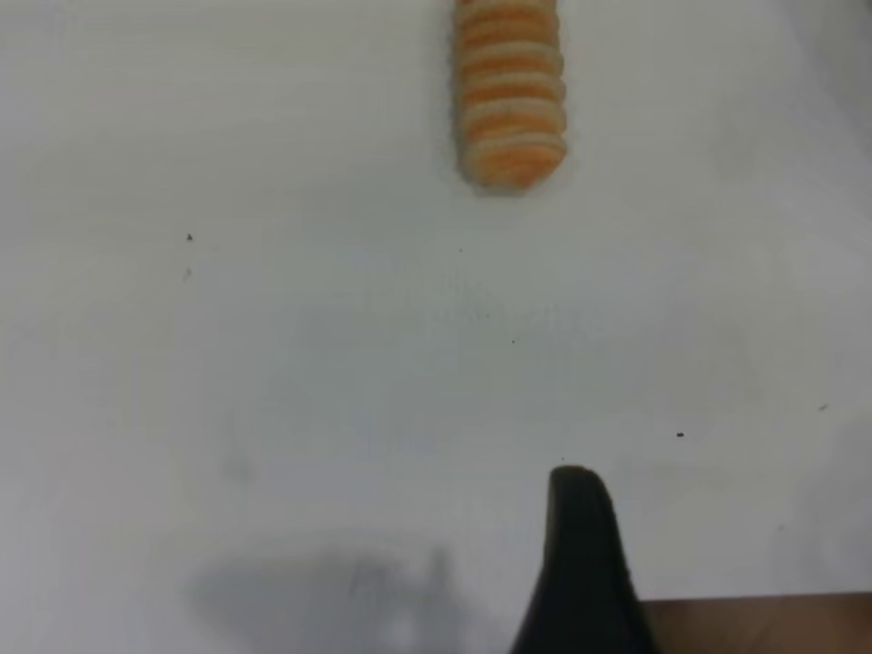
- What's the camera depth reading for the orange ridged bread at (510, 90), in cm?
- 47.0 centimeters
